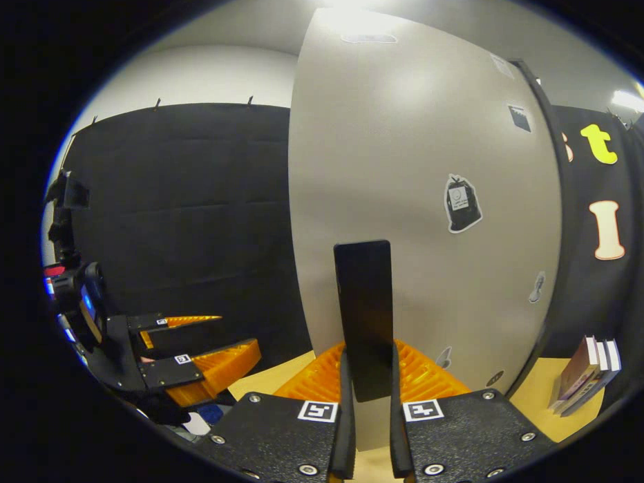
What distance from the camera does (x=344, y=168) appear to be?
13.2 centimetres

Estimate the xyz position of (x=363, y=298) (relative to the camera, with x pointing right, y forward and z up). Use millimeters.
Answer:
(21, 113, -35)

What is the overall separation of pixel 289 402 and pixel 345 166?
0.146 meters

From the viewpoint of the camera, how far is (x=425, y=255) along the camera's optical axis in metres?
0.142

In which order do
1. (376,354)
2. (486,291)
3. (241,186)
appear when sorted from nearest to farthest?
1. (376,354)
2. (486,291)
3. (241,186)

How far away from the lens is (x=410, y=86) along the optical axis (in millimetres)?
127

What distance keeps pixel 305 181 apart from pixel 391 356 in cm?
13.4

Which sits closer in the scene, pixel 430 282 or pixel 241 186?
pixel 430 282

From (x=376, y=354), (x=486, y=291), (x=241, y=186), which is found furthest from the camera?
(x=241, y=186)

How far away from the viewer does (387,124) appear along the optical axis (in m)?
0.131

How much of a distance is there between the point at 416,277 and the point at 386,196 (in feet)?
0.222

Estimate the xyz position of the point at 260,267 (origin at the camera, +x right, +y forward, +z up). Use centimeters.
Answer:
(-20.0, 68.4, -9.3)

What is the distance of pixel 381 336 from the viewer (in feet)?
0.381

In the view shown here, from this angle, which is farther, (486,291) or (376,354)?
(486,291)

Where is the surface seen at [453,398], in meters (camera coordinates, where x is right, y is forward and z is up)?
(0.046, 0.054, -0.071)

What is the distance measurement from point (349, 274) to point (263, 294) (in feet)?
2.098

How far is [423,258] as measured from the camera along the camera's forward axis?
0.466ft

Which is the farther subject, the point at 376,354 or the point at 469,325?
the point at 469,325

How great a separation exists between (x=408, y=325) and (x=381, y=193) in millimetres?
113

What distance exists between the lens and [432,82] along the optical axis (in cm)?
12.4

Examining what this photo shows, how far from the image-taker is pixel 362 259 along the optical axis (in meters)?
0.111

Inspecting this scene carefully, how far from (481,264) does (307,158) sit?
0.535 ft

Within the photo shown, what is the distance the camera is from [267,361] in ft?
2.231
